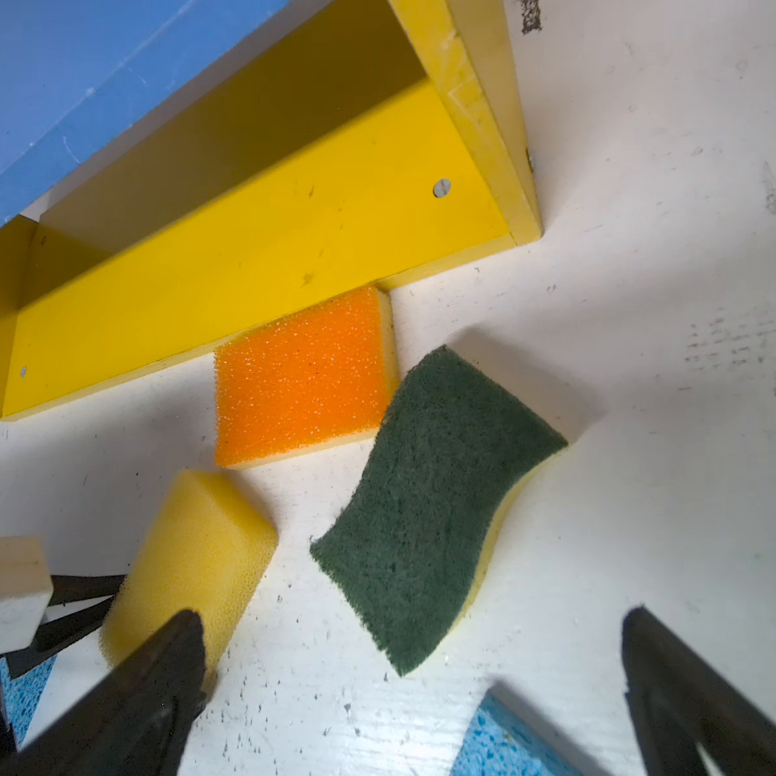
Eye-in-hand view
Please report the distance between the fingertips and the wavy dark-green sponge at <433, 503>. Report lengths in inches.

~3.3 in

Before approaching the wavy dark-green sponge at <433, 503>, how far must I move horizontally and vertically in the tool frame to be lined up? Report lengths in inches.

right: 0.3 in, down: 1.3 in

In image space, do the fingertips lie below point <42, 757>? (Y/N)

N

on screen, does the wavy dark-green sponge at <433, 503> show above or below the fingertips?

above

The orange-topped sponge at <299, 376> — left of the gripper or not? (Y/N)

Y

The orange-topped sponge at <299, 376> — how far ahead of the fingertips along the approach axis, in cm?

~14.7 cm

